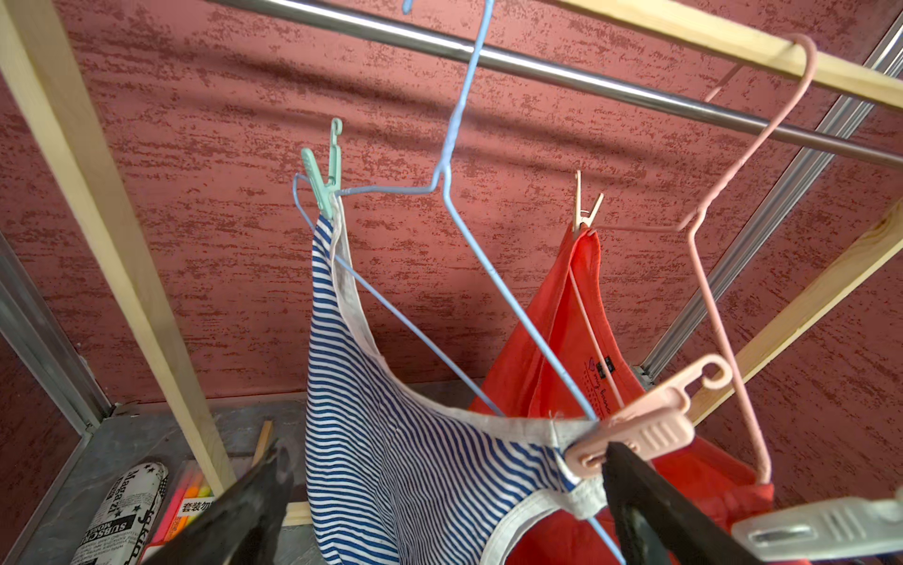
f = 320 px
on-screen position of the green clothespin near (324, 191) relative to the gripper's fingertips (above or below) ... above
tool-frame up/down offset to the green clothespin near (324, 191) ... 3 centimeters up
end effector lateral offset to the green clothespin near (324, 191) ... 10 centimeters left
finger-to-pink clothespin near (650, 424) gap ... 8 centimeters
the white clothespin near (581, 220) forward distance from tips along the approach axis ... 31 centimeters
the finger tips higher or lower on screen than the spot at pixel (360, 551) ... higher
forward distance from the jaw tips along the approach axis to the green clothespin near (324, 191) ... 19 centimeters
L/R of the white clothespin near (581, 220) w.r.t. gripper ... right
